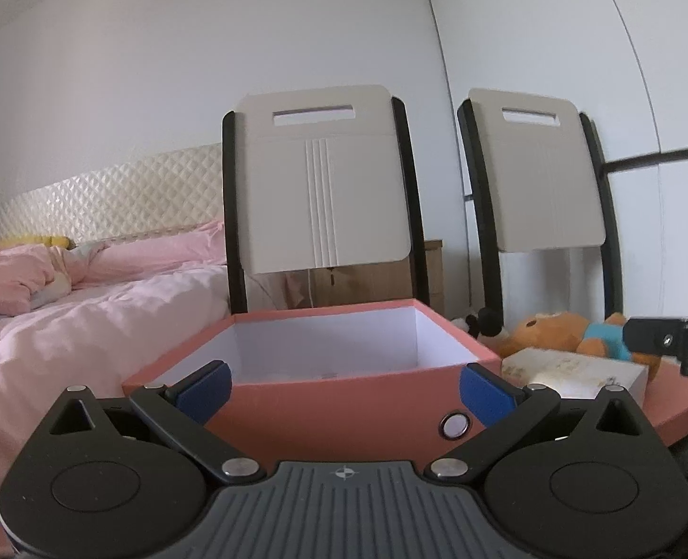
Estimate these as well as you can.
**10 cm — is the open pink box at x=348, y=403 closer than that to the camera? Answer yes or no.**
No.

